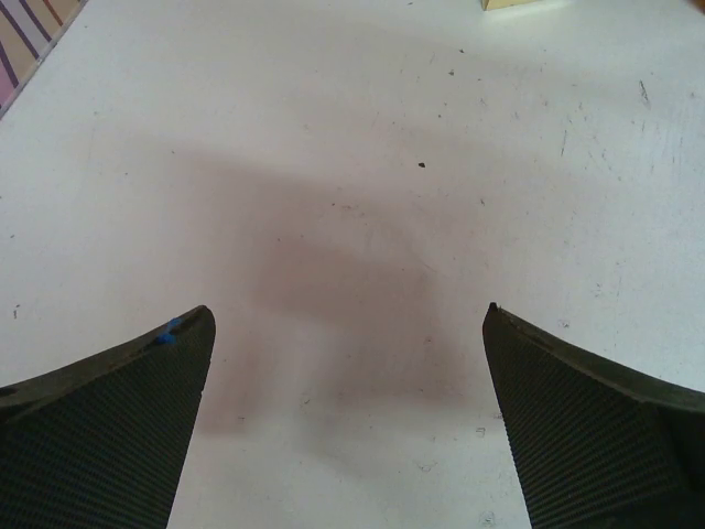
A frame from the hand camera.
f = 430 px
Given pixel (40, 496) and pixel (164, 112), return the one closer to the camera.
1. pixel (164, 112)
2. pixel (40, 496)
2.
Camera-to-pixel (344, 161) range?
1. 47 mm
2. 210 mm
3. 99 mm
4. 22 mm
2.
depth from camera for pixel (284, 101)
1. 406 mm
2. 120 mm
3. 221 mm
3.
Could you estimate how far pixel (220, 245) is from the camera?
1. 135 mm
2. 410 mm
3. 283 mm
4. 196 mm
4.
What distance separates pixel (266, 274) from the camera?
1. 373 mm
2. 192 mm
2.
Estimate the distance from the camera to pixel (438, 417).
1. 173 mm
2. 366 mm
1.
